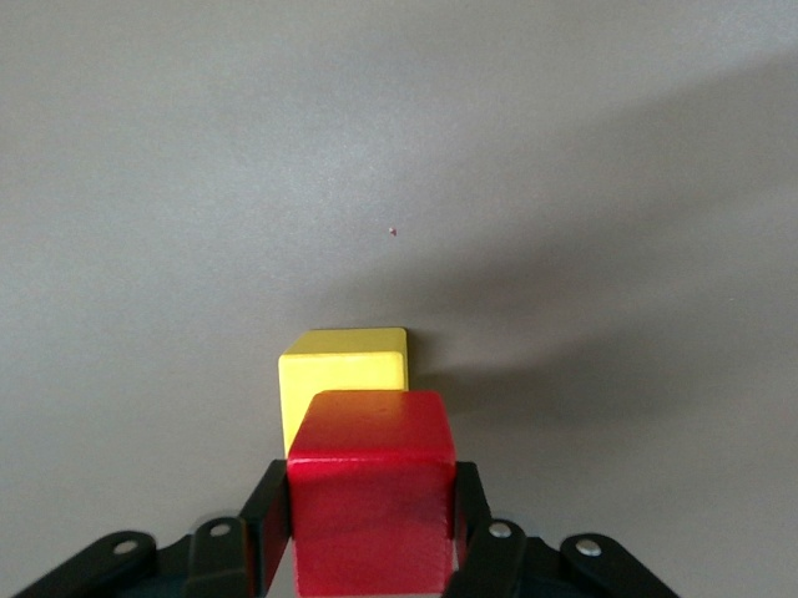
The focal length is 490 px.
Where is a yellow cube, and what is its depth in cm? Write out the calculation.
Location: (355, 358)
Opposite edges: (281, 393), (408, 385)
Size in the image = sqrt((408 - 281)**2 + (393 - 385)**2) = 127 px
Actual size ~ 5.1 cm
Distance from the camera = focal length * actual size / size in the image = 490 * 5.1 / 127 = 19.7 cm
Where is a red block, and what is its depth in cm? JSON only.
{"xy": [372, 451], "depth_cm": 14.3}
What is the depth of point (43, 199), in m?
0.229
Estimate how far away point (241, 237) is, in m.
0.230
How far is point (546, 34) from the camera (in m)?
0.213
